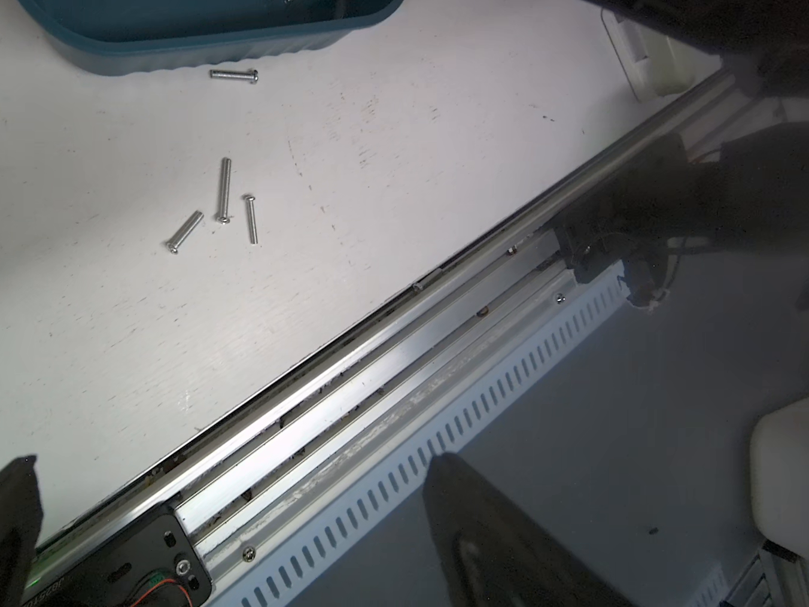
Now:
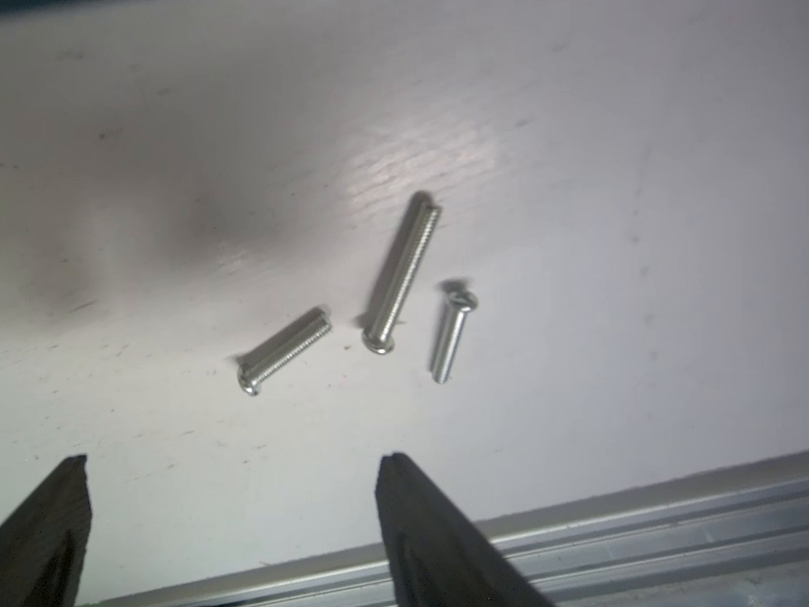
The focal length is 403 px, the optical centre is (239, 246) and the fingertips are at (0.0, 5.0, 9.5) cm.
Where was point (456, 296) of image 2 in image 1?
[249, 198]
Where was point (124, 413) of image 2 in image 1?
[108, 287]
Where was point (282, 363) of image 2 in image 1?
[186, 240]
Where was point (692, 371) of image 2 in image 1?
[351, 232]
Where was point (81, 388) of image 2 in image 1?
[86, 271]
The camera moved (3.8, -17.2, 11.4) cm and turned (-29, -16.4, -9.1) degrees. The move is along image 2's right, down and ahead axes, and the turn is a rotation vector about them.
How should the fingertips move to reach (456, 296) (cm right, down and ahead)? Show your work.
In image 1: (249, 198)
Lens distortion: small
Corrected for the turn = (249, 198) rotated by (29, 16.4, 9.1) degrees = (417, -42)
Shift in y = -42 − 296 = -338 px
Pixels from centre = -42 − 246 = -288 px
Depth = (focal length × move down − pixels from centre × move ahead) / shift = (403 × (-17.2) − (-288) × 11.4) / (-338) = (-6931.6 − (-3283.2)) / (-338) = -3648.4 / (-338) = 10.8 cm
Right of the camera = (x − centre x) × depth / focal length = (456 − 239) × 10.8 / 403 = 5.8 cm
Down from the camera = (y − centre y) × depth / focal length = (296 − 246) × 10.8 / 403 = 1.3 cm
From the fingertips = (right, down, depth) − fingertips = (5.8, 1.3, 10.8) − (0.0, 5.0, 9.5) = (5.8, -3.7, 1.3) cm
Between the fingers? no
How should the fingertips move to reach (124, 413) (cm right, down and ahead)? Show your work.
In image 1: (108, 287)
Lens distortion: small
Corrected for the turn = (108, 287) rotated by (29, 16.4, 9.1) degrees = (236, 63)
Shift in y = 63 − 413 = -350 px
Pixels from centre = 63 − 246 = -183 px
Depth = (focal length × move down − pixels from centre × move ahead) / shift = (403 × (-17.2) − (-183) × 11.4) / (-350) = (-6931.6 − (-2086.2)) / (-350) = -4845.4 / (-350) = 13.8 cm
Right of the camera ≈ -3.9 cm
Down from the camera ≈ 5.4 cm
From the fingertips = (right, down, depth) − fingertips = (-3.9, 5.4, 13.8) − (0.0, 5.0, 9.5) = (-3.9, 0.4, 4.3) cm
Between the fingers? no
